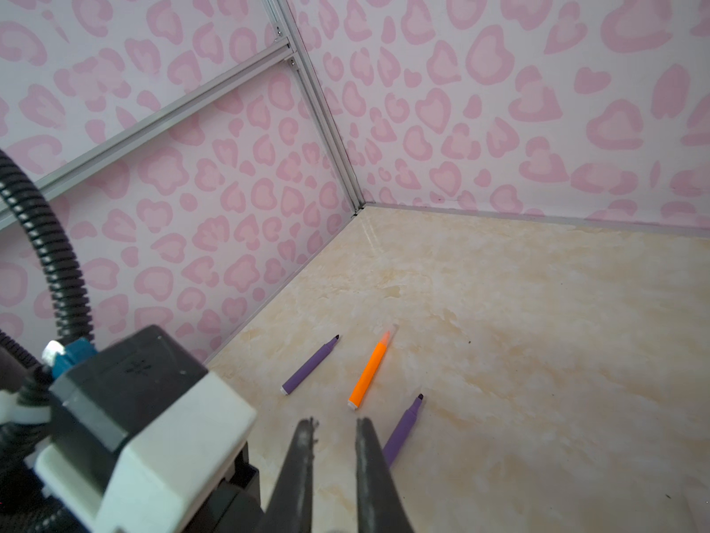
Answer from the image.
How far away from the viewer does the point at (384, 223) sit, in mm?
720 mm
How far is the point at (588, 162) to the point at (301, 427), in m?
0.554 m
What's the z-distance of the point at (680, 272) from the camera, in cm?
38.4 cm
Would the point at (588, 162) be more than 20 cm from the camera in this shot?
yes
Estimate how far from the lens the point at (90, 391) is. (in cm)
6.9 cm
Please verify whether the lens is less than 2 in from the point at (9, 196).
no
